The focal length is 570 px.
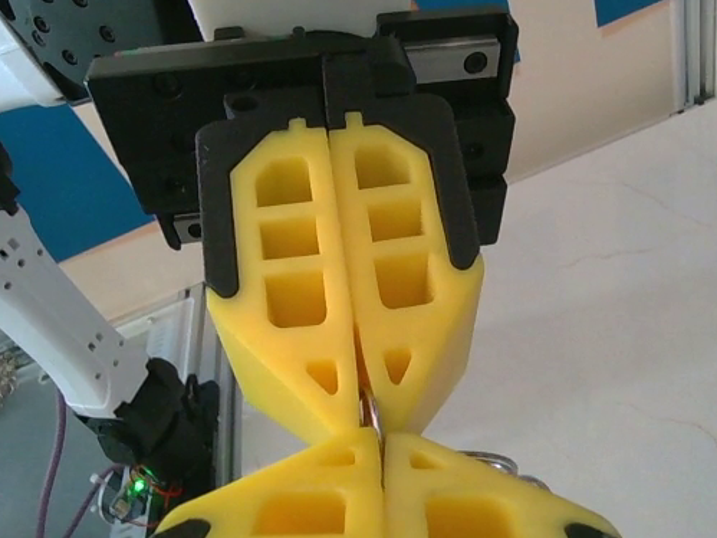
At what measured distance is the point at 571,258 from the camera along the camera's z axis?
0.622 meters

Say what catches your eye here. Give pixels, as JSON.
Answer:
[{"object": "keyring", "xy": [371, 413]}]

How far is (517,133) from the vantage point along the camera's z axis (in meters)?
0.788

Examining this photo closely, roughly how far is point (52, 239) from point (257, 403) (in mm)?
776

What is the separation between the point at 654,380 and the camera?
48.4 centimetres

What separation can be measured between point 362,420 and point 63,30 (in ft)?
0.645

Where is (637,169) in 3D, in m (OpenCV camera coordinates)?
(0.349, -0.125, 0.688)

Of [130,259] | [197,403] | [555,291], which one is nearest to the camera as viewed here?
[555,291]

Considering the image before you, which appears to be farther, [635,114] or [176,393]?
[635,114]

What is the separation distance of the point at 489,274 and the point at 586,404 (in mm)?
204

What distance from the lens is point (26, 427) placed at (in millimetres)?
770

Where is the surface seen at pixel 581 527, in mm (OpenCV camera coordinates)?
(25, 29, 63)

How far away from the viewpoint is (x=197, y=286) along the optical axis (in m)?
0.856

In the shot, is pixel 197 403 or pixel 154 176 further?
pixel 197 403

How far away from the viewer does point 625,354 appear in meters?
0.513

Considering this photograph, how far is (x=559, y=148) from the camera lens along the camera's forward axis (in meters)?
0.814

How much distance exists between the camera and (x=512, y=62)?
142 mm

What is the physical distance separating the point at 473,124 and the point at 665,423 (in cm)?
41.5
